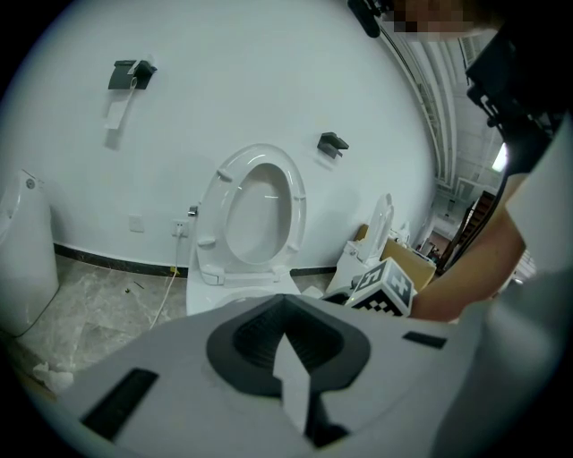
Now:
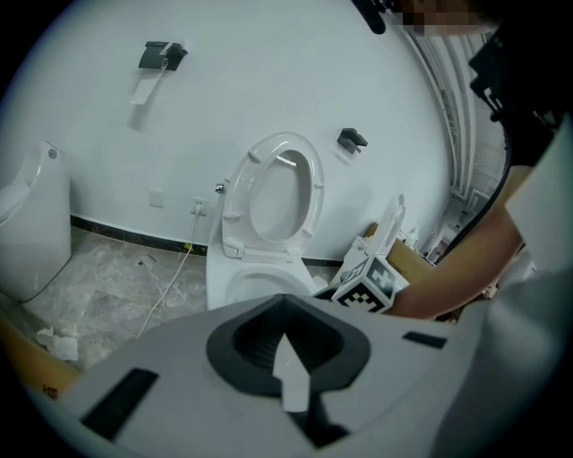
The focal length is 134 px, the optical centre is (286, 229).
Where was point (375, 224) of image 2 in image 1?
[365, 226]
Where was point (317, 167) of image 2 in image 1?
[295, 178]
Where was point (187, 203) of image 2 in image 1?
[167, 226]
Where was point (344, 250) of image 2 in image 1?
[335, 257]
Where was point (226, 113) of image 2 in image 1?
[198, 128]
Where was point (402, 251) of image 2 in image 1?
[395, 251]
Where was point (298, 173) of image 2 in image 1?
[276, 187]
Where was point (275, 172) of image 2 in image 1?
[250, 188]
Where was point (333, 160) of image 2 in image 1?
[314, 167]
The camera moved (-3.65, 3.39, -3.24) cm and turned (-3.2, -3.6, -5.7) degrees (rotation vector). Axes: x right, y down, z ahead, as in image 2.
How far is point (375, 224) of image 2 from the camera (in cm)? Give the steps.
In image 1: (365, 226)
Lens distortion: too large to triangulate
Depth by eye ≈ 132.3 cm
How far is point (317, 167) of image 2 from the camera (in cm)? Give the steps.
In image 1: (295, 178)
Lens distortion: small
With the camera's turn undone = (295, 178) rotated by (3.2, 3.6, 5.7) degrees = (309, 170)
Shift in x = 309 − 317 = -8 px, too small to triangulate
Depth by eye ≈ 46.6 cm
